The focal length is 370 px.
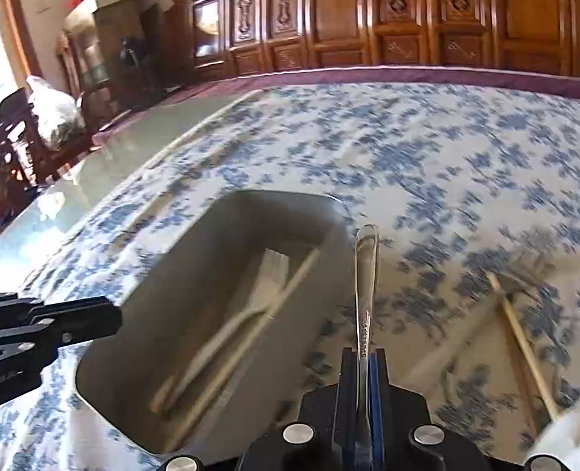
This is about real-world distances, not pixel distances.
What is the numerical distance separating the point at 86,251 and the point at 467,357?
0.452 metres

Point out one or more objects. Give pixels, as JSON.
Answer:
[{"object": "metal spoon", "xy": [366, 279]}]

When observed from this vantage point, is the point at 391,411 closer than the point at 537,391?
Yes

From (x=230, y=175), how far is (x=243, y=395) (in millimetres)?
345

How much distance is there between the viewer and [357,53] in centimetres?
126.9

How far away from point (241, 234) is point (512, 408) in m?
0.257

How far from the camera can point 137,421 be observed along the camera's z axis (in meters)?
0.226

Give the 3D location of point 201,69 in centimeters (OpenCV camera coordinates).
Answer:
(-47.7, -84.2, 174.0)

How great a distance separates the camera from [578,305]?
19.6 centimetres

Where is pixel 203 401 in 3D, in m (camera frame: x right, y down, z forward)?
(-0.062, 0.108, 0.228)

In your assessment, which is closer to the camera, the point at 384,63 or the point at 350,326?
the point at 350,326

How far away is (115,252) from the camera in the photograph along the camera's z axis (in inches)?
16.20

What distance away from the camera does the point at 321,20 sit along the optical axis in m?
1.292

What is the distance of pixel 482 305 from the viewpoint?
0.223 meters

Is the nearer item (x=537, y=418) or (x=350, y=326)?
(x=537, y=418)

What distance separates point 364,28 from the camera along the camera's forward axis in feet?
3.974

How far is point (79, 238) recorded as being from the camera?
47.7cm

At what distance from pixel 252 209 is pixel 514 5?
3.810 feet
